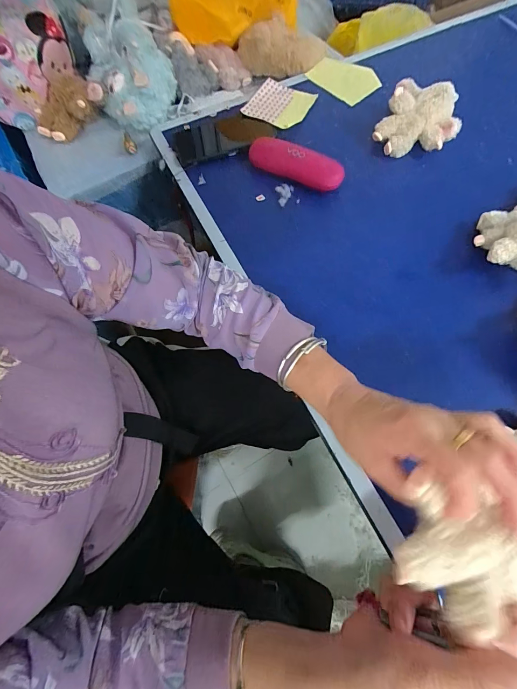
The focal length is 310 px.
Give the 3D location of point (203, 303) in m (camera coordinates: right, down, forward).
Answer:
(-0.062, -0.047, 0.355)

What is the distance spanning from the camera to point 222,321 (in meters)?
0.351

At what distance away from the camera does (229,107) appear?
21.96 inches

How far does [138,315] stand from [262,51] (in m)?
0.578

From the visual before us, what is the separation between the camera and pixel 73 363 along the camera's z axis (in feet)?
0.872

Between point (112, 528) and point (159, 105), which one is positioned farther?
point (159, 105)

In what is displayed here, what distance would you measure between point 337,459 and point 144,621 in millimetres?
233

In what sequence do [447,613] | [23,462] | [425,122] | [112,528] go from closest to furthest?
[447,613] → [23,462] → [112,528] → [425,122]

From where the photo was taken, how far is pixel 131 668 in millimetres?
258

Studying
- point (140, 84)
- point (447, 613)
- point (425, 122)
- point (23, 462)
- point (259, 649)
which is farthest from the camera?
point (140, 84)

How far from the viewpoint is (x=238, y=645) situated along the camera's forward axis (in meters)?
0.254

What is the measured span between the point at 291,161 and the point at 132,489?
1.645ft

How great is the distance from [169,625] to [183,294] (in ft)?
1.014

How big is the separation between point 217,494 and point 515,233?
79.3 centimetres

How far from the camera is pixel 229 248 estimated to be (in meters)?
0.454

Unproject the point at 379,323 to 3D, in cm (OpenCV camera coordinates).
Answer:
(15.5, -2.6, 40.0)

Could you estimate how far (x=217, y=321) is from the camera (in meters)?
0.353

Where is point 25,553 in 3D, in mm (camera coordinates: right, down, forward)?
(-172, 154, 232)

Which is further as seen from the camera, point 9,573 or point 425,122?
point 425,122

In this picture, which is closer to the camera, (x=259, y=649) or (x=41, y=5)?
(x=259, y=649)

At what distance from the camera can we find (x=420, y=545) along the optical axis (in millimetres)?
213

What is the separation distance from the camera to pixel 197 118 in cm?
54.4

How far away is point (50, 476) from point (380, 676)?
0.266 metres
